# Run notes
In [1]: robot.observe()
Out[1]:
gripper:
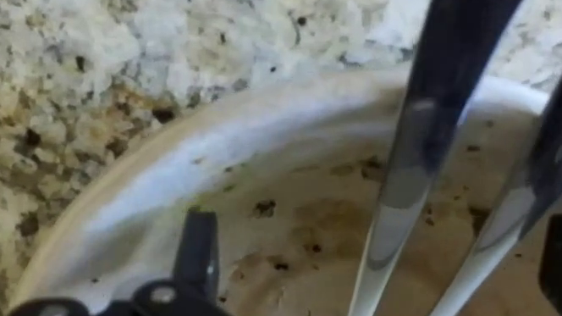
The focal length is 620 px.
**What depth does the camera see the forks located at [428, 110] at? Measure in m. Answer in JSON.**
{"value_m": 0.134}

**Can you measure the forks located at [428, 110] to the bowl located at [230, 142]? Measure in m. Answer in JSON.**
{"value_m": 0.046}

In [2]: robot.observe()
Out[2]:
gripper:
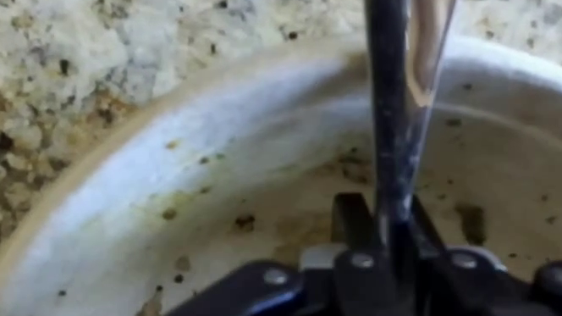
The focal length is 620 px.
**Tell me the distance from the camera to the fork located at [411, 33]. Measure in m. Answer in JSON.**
{"value_m": 0.132}

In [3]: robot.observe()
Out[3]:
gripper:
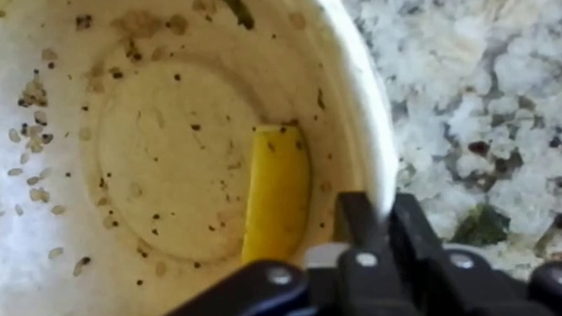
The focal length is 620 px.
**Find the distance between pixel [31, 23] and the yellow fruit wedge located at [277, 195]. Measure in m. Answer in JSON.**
{"value_m": 0.106}

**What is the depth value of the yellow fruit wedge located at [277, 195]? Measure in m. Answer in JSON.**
{"value_m": 0.204}

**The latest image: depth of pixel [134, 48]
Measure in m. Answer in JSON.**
{"value_m": 0.231}

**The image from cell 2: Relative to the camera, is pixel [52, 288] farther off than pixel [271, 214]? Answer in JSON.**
{"value": false}

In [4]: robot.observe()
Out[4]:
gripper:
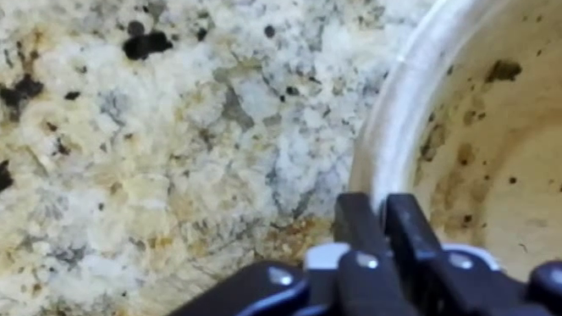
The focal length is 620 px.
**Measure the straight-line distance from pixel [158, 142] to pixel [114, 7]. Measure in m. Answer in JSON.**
{"value_m": 0.052}

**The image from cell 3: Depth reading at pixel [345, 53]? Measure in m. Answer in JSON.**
{"value_m": 0.157}

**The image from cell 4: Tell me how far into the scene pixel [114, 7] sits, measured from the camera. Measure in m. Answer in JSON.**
{"value_m": 0.229}

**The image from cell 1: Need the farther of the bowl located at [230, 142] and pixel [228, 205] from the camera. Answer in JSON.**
{"value": "pixel [228, 205]"}

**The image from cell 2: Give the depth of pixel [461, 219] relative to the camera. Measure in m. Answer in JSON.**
{"value_m": 0.190}

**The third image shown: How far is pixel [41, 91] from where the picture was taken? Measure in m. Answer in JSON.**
{"value_m": 0.235}

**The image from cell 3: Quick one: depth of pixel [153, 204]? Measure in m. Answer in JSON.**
{"value_m": 0.252}

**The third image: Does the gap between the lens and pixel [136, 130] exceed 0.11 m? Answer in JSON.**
{"value": true}

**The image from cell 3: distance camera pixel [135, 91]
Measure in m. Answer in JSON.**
{"value_m": 0.241}

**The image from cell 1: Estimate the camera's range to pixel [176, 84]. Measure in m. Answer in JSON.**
{"value_m": 0.208}

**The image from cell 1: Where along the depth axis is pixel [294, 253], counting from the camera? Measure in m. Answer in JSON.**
{"value_m": 0.208}

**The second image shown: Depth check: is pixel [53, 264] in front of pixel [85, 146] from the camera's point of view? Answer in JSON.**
{"value": true}

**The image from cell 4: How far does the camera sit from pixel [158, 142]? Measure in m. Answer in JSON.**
{"value_m": 0.232}

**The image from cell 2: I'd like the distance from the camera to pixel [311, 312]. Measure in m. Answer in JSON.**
{"value_m": 0.120}

